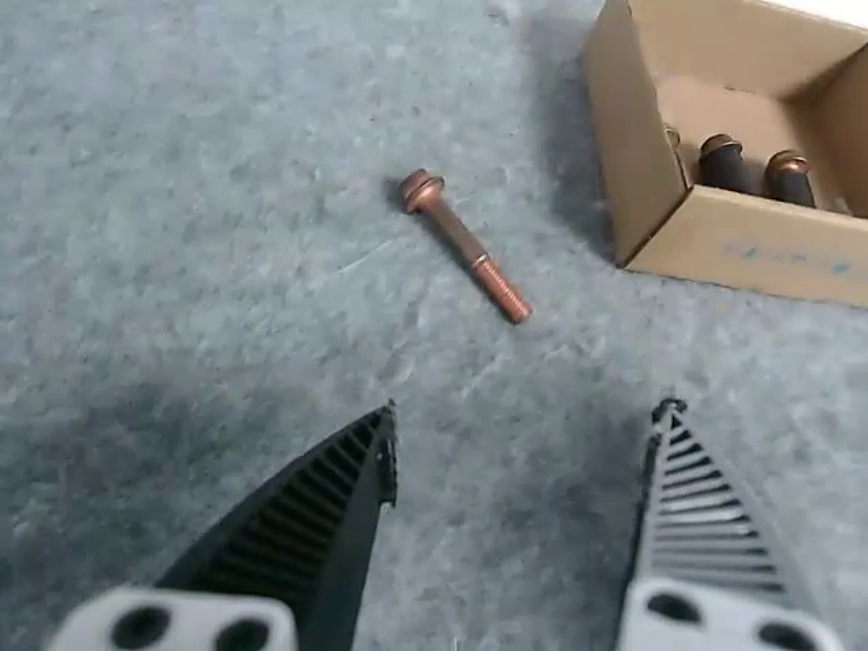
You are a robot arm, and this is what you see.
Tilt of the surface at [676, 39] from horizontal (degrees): 90
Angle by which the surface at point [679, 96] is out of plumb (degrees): 89
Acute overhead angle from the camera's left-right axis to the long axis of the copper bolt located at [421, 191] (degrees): 46
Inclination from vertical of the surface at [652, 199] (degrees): 1
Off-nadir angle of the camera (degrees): 34
